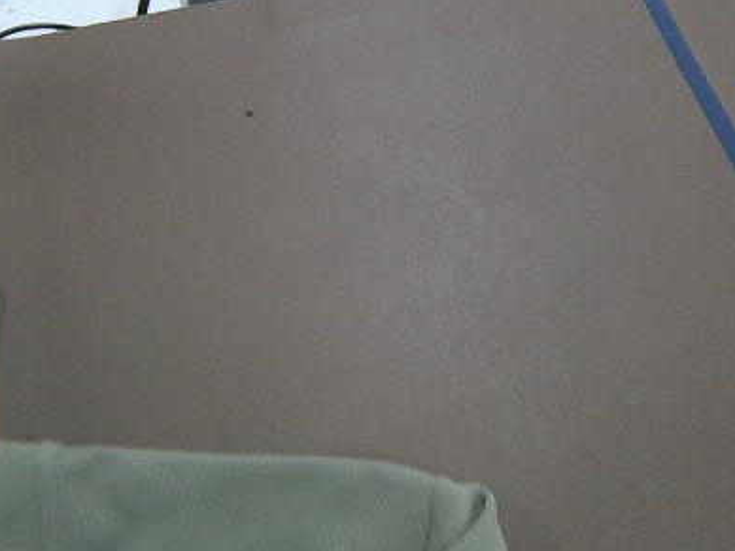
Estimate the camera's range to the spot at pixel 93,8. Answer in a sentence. It's roughly 60.4 cm from the lens.
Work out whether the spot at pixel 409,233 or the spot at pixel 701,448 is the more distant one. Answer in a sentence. The spot at pixel 409,233, it's more distant.
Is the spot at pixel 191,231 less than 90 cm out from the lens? Yes.
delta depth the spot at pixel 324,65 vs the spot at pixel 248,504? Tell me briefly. By about 11.0 cm.
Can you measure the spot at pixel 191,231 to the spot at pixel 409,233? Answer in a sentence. That's roughly 9.6 cm.
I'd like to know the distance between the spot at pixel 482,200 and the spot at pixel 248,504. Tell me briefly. Straight line: 16.6 cm.
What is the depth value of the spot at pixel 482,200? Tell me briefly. Around 39.1 cm.
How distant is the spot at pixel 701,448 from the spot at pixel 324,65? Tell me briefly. Straight line: 24.8 cm.
